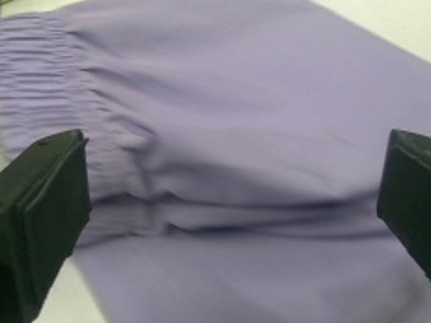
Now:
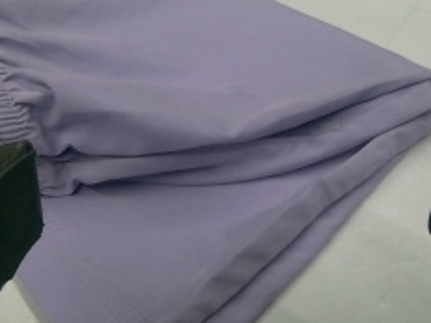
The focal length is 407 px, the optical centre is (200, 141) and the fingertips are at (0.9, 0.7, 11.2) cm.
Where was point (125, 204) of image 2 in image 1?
[219, 252]
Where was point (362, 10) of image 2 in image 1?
out of view
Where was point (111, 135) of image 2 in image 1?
[210, 183]
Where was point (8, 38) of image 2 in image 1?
[103, 68]
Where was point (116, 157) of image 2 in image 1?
[213, 205]
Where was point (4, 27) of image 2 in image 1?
[99, 55]
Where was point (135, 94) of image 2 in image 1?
[234, 139]
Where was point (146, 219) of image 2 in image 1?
[241, 271]
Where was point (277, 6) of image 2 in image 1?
[369, 36]
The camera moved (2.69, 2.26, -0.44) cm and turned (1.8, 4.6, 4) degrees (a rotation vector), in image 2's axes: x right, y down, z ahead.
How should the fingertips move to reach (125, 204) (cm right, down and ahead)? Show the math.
Match in image 1: (219, 252)
Lens distortion: small
Corrected for the turn = (219, 252) rotated by (-1.8, -4.6, -4) degrees = (195, 265)
Parallax in x = 195 - 125 = 70 px
Pixels from centre = 195 - 200 = -5 px
Depth = (focal length * move right - pixels from centre * move ahead) / parallax = (407 * 2.69 - (-5) * (-0.44)) / 70 = (1094.83 - 2.2) / 70 = 1092.63 / 70 = 15.6 cm
Right of the camera = (x - centre x) * depth / focal length = (125 - 200) * 15.6 / 407 = -2.9 cm
Down from the camera = (y - centre y) * depth / focal length = (204 - 141) * 15.6 / 407 = 2.4 cm
From the fingertips = (right, down, depth) - fingertips = (-2.9, 2.4, 15.6) - (0.9, 0.7, 11.2) = (-3.8, 1.7, 4.4) cm
Is that point where the fingertips would close? no
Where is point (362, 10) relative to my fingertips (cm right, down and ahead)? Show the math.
Match in image 1: out of view, so can't triangulate
Depth by eye: about 26.1 cm
Right of the camera = (x - centre x) * depth / focal length = (362 - 200) * 26.1 / 407 = 10.4 cm
Down from the camera = (y - centre y) * depth / focal length = (10 - 141) * 26.1 / 407 = -8.4 cm
From the fingertips = (right, down, depth) - fingertips = (10.4, -8.4, 26.1) - (0.9, 0.7, 11.2) = (9.5, -9.1, 14.9) cm
Is that point where the fingertips would close? no
